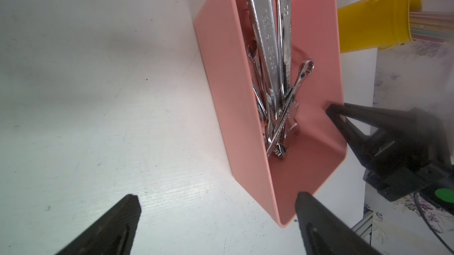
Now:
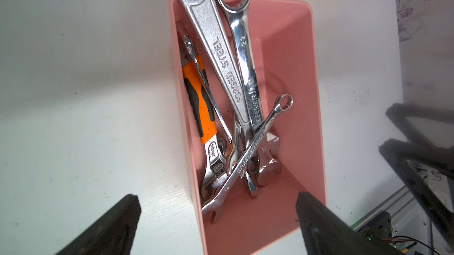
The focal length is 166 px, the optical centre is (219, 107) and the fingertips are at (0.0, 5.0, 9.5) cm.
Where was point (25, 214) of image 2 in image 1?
[61, 196]
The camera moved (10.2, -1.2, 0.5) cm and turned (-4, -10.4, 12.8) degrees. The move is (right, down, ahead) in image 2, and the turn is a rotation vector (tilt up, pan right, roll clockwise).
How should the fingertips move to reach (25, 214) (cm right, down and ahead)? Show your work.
Same point in image 1: (61, 196)
Lens distortion: small
With the camera's turn undone = (61, 196) rotated by (4, 10.4, -12.8) degrees = (132, 196)
Disparity in x = 132 - 25 = 107 px
Pixels from centre = 132 - 219 = -87 px
Depth = (focal length * move right - pixels from centre * move ahead) / disparity = (166 * 10.2 - (-87) * 0.5) / 107 = (1693.2 - (-43.5)) / 107 = 1736.7 / 107 = 16.2 cm
Right of the camera ≈ -19.0 cm
Down from the camera ≈ 9.9 cm
Offset = (right, down, depth) - fingertips = (-19.0, 9.9, 16.2) - (0.0, 5.0, 9.5) = (-19.0, 4.9, 6.7) cm
Between the fingers? no
